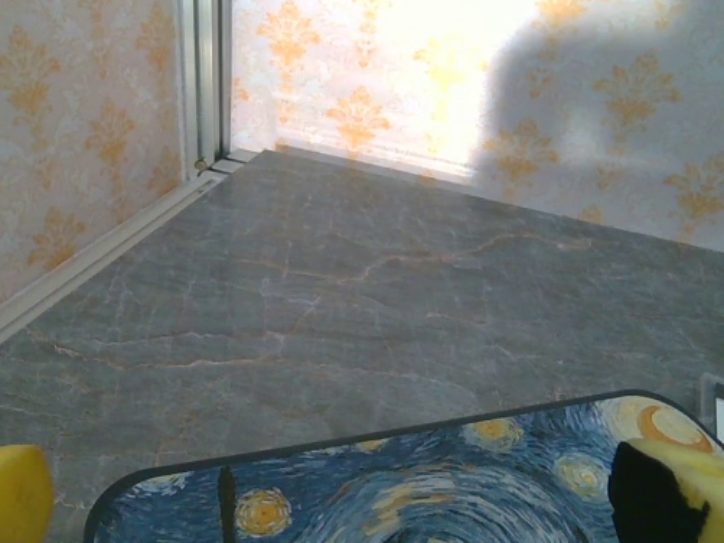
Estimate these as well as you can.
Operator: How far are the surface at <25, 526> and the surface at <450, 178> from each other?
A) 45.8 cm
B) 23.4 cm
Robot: A
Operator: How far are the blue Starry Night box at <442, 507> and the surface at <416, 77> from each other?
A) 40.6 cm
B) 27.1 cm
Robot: A
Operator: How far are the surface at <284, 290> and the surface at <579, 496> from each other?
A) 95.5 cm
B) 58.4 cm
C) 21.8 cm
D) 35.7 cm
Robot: C
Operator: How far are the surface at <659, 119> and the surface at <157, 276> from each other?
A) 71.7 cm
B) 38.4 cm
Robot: B
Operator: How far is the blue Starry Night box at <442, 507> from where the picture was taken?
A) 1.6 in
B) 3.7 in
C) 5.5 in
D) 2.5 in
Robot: C
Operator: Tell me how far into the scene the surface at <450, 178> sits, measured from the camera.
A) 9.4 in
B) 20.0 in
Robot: B
